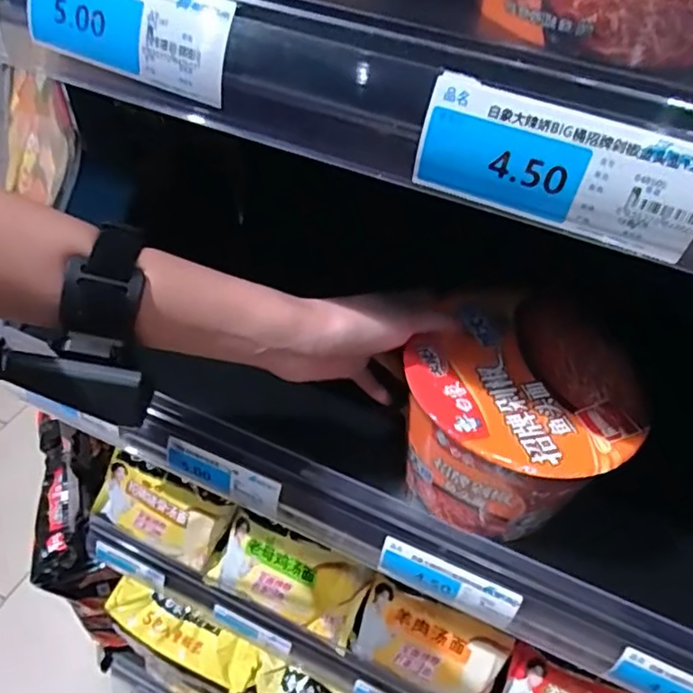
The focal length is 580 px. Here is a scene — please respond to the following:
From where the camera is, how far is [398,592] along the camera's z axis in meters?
0.582

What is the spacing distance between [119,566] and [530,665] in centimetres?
47.0

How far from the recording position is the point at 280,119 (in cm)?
23.0

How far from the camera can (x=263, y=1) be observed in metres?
0.214

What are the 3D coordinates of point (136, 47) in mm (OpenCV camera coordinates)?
(-85, -121, 236)

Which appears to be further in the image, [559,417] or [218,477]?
[218,477]

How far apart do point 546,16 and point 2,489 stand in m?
1.414

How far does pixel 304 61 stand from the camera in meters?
0.211

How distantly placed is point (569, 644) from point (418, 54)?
36.8 cm

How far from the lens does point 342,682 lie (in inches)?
24.59

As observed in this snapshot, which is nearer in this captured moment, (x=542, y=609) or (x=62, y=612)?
(x=542, y=609)

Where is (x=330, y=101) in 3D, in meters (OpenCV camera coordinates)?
(-0.006, -0.091, 0.215)

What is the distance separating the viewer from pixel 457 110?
0.199 meters

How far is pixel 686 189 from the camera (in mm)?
182

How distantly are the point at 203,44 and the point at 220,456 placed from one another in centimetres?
29.2

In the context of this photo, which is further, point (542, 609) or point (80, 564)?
point (80, 564)

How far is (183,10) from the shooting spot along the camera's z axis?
22.4 centimetres

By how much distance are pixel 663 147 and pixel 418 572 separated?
0.317m

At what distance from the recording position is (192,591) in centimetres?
67.3

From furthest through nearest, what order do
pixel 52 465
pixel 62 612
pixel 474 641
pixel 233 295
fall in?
1. pixel 62 612
2. pixel 52 465
3. pixel 474 641
4. pixel 233 295

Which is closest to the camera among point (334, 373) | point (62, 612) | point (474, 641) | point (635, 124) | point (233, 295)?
point (635, 124)

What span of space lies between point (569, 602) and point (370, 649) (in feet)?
0.953

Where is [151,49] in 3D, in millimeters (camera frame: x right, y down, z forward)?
(-78, -119, 233)
